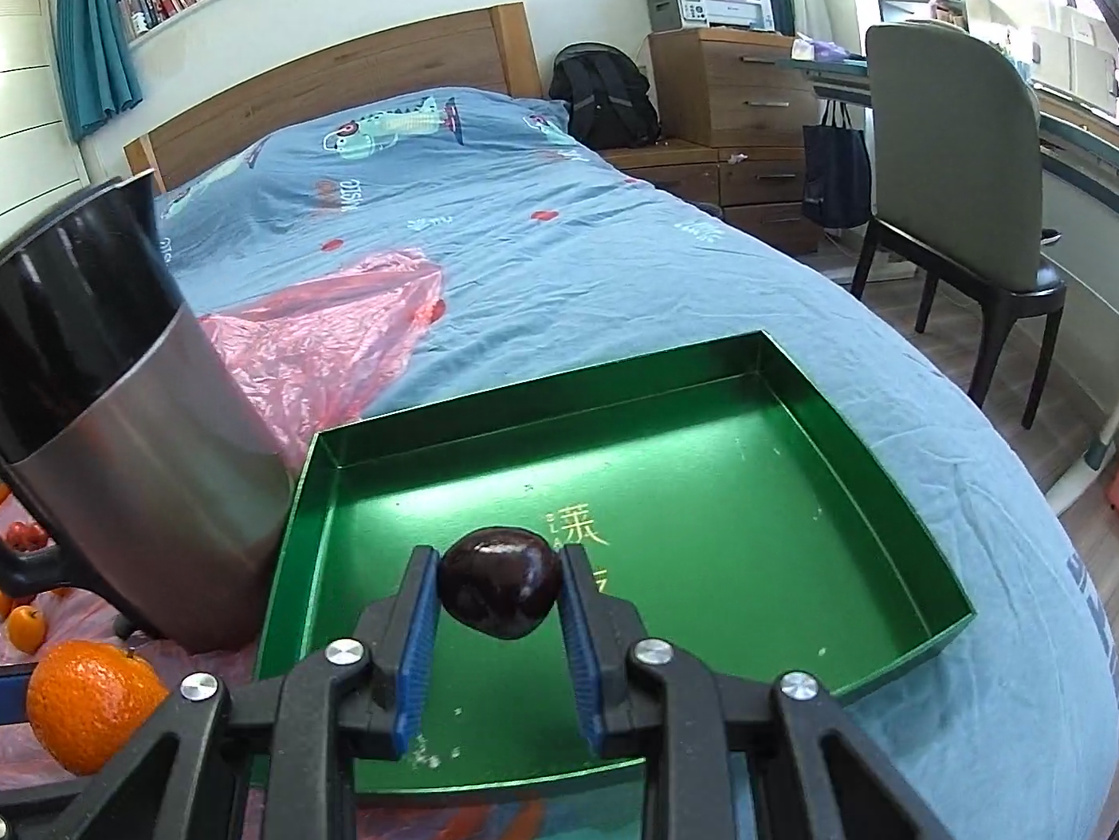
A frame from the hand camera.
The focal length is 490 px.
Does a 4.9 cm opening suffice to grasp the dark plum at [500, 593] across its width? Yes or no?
Yes

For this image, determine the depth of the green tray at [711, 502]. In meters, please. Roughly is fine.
0.23 m

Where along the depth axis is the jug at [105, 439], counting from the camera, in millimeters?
152 mm

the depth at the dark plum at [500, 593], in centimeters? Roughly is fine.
10 cm

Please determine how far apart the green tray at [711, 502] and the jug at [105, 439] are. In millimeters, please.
282 mm

